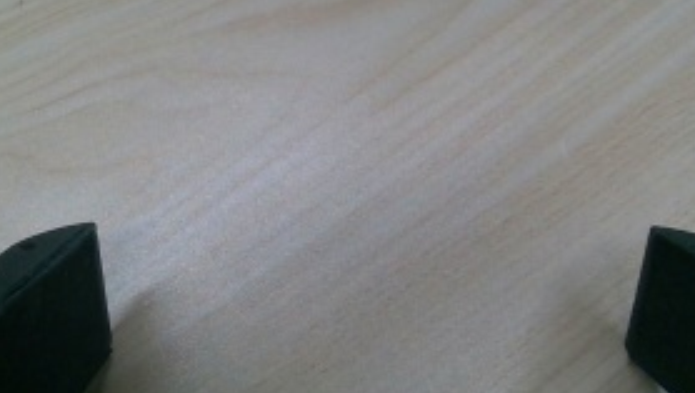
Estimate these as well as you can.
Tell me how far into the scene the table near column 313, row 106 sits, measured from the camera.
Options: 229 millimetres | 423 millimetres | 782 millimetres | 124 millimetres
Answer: 124 millimetres
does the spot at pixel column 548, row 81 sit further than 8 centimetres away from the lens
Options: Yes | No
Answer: Yes
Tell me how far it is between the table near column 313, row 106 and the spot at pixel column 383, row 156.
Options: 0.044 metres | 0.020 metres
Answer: 0.020 metres
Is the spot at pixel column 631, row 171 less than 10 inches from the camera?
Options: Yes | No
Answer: Yes
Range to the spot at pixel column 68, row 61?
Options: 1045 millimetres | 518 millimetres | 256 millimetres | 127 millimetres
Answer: 127 millimetres
